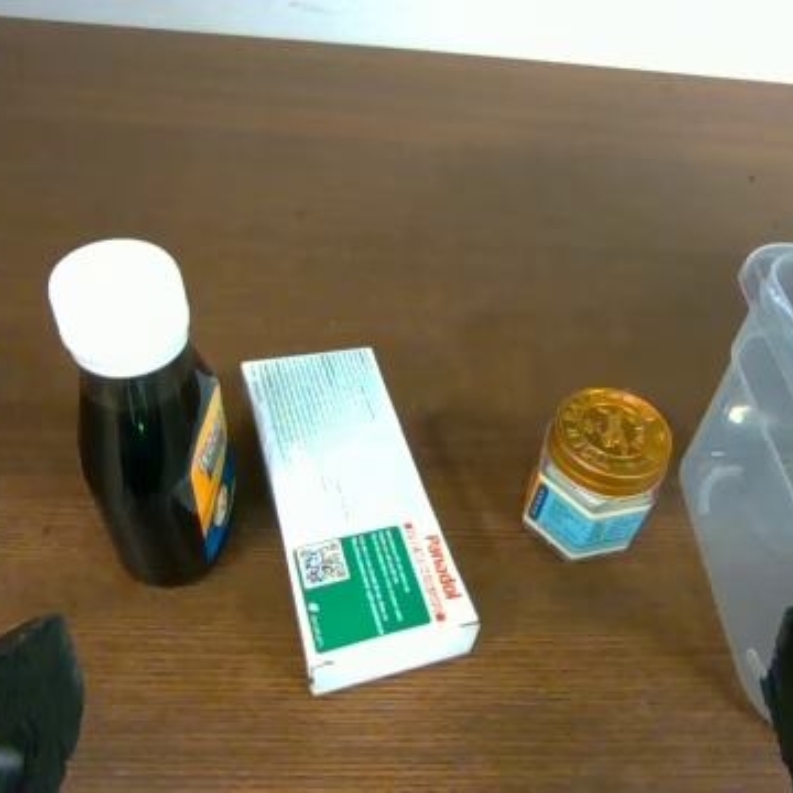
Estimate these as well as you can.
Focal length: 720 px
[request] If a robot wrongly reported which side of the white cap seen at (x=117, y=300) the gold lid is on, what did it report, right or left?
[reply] Left.
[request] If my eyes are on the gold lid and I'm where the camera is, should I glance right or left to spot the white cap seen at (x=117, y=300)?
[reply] Left.
